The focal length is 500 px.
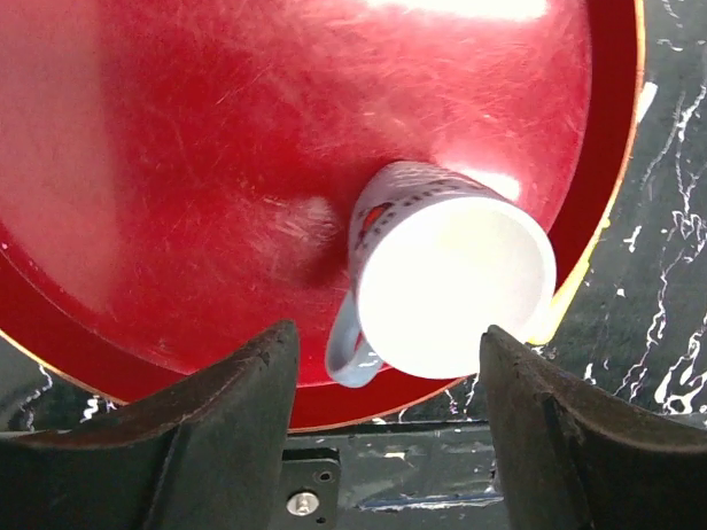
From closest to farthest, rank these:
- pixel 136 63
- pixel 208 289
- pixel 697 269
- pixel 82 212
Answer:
pixel 136 63, pixel 82 212, pixel 208 289, pixel 697 269

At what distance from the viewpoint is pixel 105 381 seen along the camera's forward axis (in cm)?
23.9

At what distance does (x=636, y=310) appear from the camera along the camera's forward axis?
0.967ft

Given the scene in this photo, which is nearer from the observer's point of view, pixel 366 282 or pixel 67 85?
pixel 366 282

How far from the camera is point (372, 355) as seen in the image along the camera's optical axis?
0.188 meters

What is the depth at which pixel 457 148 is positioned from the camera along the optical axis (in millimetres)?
234

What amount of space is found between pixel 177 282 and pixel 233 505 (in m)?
0.170

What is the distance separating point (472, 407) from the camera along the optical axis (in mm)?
309

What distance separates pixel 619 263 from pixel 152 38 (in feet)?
0.858

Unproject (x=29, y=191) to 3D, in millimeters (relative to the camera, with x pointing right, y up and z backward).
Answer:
(-136, 31, -220)

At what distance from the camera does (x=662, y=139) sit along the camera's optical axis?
249 mm

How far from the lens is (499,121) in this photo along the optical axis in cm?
23.0

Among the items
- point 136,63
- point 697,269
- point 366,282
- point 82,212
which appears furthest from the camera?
point 697,269

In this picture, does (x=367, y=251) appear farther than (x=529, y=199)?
No

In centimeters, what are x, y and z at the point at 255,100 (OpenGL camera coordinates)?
(-4.1, 7.0, -21.5)

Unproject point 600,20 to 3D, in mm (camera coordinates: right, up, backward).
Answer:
(108, 107, -208)

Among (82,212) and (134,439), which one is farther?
(82,212)

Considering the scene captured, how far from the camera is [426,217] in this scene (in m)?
0.151

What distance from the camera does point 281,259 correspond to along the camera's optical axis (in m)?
0.247

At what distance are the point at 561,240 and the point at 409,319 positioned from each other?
0.129 meters

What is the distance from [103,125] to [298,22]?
0.091 m

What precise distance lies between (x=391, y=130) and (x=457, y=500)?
0.863ft

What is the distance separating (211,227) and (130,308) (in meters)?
0.058
